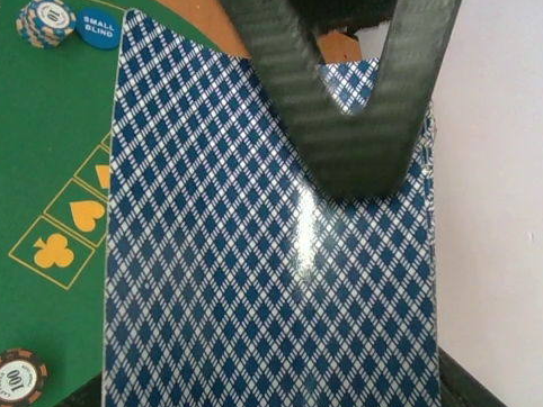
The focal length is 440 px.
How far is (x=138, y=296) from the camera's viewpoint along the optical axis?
6.5 cm

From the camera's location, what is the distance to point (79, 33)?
0.46 m

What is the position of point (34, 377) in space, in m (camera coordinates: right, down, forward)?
(-0.172, 0.126, 0.323)

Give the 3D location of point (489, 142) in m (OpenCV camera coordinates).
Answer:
(0.301, -0.085, 0.593)

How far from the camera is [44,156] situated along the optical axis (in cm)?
40.9

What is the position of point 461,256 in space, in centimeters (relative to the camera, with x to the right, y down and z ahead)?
(26.9, 7.6, 61.3)

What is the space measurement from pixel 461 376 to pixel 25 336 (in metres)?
0.38

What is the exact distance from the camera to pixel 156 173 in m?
0.07

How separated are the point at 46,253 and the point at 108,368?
0.37 m

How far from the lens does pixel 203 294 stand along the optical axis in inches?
2.77

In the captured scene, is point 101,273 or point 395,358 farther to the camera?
point 101,273

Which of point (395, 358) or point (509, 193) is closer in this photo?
point (395, 358)

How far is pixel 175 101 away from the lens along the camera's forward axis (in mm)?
75

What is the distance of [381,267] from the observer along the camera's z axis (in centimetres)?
7.9

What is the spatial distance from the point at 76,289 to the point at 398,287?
0.37 m

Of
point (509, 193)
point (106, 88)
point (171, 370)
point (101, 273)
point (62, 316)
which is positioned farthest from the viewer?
point (509, 193)

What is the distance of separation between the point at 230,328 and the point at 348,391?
2.3cm

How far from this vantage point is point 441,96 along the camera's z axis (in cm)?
66.2

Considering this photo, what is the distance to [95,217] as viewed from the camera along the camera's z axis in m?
0.42

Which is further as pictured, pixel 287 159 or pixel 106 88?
pixel 106 88

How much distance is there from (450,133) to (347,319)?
2.079 feet

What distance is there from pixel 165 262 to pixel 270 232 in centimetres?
1.9

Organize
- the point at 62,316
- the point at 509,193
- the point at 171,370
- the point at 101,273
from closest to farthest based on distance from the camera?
the point at 171,370 < the point at 62,316 < the point at 101,273 < the point at 509,193
